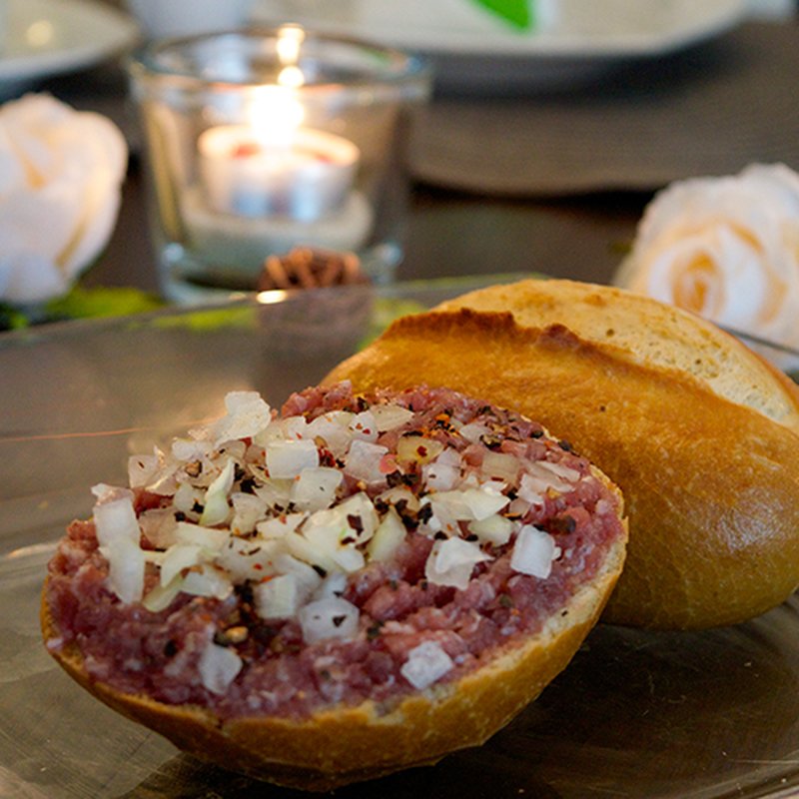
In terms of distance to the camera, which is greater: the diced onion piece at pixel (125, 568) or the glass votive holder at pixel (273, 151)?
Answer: glass votive holder
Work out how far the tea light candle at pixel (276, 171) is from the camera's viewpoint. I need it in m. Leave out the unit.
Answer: 0.566
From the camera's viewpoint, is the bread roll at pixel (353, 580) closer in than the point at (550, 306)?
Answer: Yep.
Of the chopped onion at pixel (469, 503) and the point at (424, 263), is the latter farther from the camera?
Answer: Yep.
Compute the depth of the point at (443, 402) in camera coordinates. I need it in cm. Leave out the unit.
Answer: 35.0
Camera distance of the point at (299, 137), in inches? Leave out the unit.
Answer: 22.4
